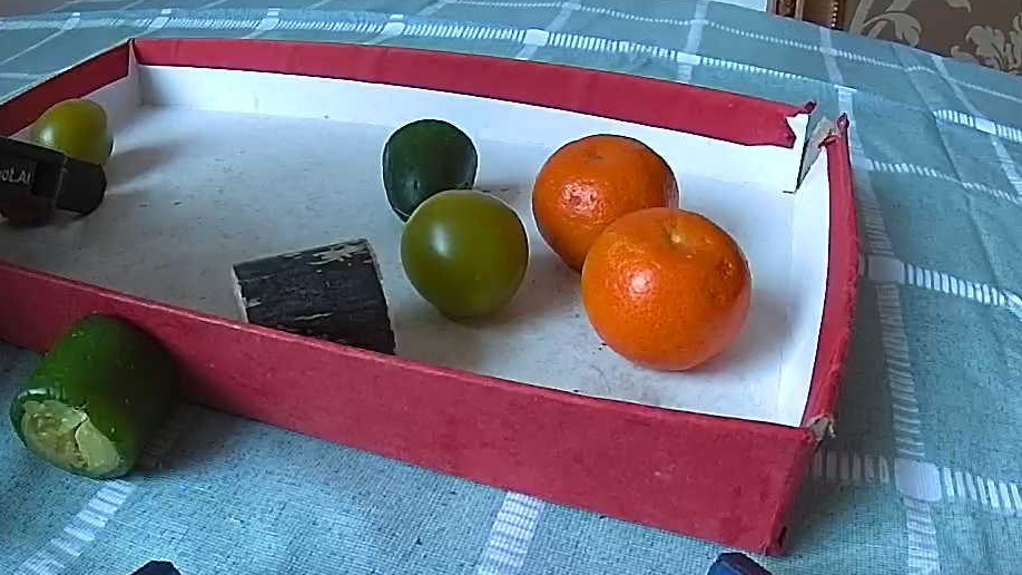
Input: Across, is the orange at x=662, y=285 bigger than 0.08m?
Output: No.
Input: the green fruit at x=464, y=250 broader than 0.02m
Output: Yes.
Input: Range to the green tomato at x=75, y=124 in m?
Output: 0.294m.
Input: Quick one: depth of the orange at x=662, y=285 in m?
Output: 0.199m.
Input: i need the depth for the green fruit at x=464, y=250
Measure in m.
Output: 0.220m.
